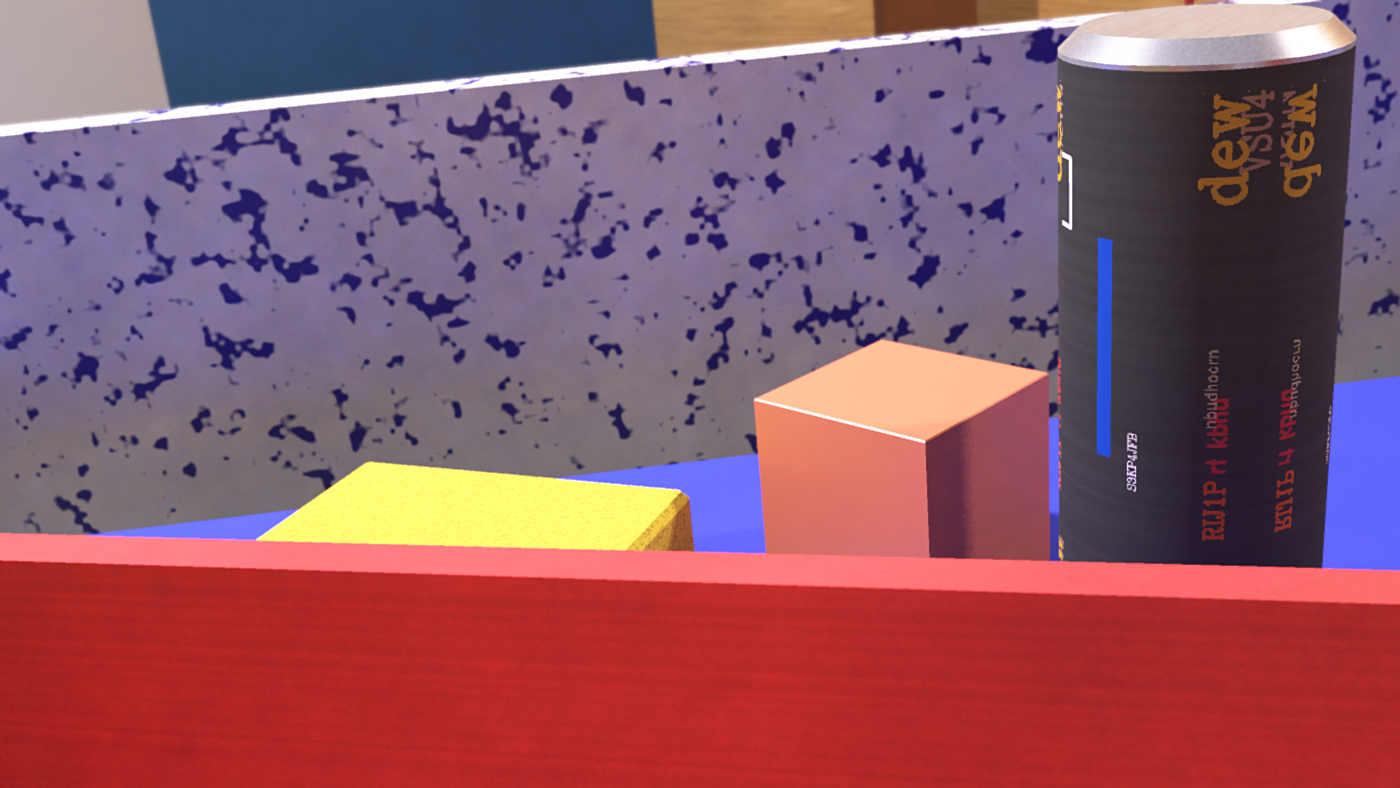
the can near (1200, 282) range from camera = 27.4 cm
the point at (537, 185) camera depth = 49.9 cm
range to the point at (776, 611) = 21.5 cm
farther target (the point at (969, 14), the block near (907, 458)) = the point at (969, 14)
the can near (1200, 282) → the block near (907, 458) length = 7.9 cm
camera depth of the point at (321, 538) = 35.6 cm
